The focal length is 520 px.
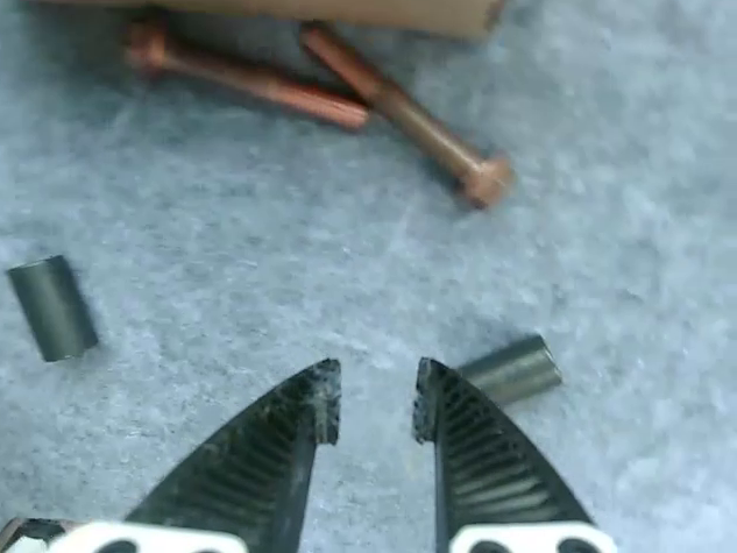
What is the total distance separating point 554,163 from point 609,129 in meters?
0.018

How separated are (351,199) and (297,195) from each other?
0.018 m

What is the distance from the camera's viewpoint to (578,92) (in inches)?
6.04

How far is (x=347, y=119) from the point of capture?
15.9cm

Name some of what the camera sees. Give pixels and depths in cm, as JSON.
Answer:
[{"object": "sleeve", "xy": [509, 369], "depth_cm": 16.1}]

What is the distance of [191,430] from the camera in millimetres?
199

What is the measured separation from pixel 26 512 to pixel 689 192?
276 millimetres

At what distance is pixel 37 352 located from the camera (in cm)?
20.1

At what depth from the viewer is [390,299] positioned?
17.6cm

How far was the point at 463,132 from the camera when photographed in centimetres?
16.1

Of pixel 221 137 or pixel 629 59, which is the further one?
pixel 221 137

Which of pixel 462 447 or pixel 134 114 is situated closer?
pixel 462 447

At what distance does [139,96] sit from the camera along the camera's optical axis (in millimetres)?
173

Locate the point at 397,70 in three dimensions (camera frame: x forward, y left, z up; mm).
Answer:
(160, -9, 63)

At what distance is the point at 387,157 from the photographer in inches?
6.53

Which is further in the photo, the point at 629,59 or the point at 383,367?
the point at 383,367

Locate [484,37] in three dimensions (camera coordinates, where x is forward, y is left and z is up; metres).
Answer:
(0.154, -0.034, 0.070)

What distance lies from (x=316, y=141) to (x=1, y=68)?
0.361ft
